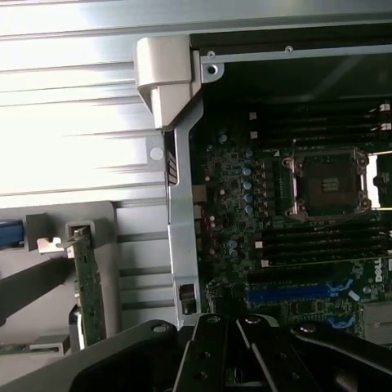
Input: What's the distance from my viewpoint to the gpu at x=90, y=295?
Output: 31.5 centimeters
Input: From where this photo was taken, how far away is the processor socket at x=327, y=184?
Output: 34.8 centimeters
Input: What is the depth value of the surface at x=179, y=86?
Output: 20.5 centimeters
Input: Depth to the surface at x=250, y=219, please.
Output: 35.1 centimeters
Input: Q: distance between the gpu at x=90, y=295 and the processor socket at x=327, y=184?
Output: 27.2 centimeters
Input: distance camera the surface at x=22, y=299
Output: 27.4 centimeters
